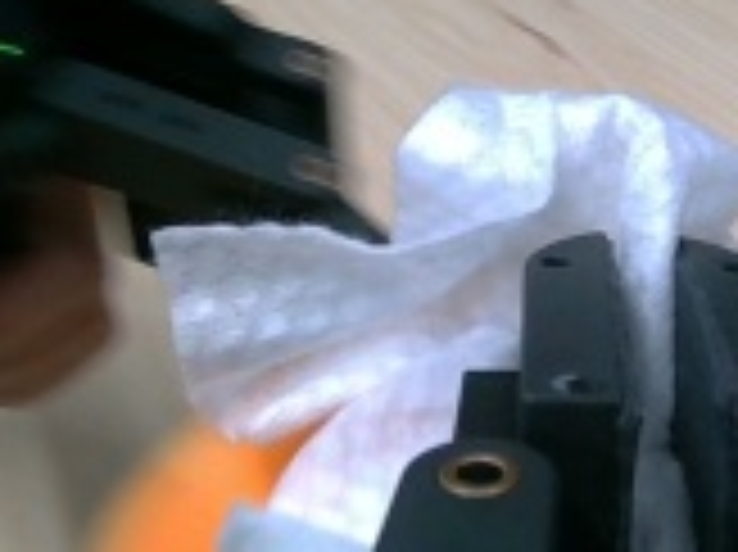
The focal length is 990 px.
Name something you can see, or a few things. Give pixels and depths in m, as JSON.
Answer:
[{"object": "tissue", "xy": [486, 264], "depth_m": 0.111}]

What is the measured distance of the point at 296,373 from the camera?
11.4 cm

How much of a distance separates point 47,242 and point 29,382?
0.03 m

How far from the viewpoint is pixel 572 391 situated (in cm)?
7.4

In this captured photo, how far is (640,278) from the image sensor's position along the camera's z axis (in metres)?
0.10

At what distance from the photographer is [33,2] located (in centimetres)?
17.4

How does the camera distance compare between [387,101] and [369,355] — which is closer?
[369,355]

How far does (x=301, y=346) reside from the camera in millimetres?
113

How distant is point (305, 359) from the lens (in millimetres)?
114

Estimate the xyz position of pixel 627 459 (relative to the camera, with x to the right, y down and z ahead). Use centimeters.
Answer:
(2.0, 1.4, 7.3)

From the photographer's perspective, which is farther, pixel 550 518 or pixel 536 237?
pixel 536 237

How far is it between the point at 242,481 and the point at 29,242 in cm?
9.0

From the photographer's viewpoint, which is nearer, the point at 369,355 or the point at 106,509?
the point at 369,355

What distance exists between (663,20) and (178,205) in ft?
0.94

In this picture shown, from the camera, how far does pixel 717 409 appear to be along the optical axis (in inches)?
2.93

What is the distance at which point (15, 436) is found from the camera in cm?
29.6

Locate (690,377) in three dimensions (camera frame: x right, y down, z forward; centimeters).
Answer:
(2.9, 0.9, 8.5)
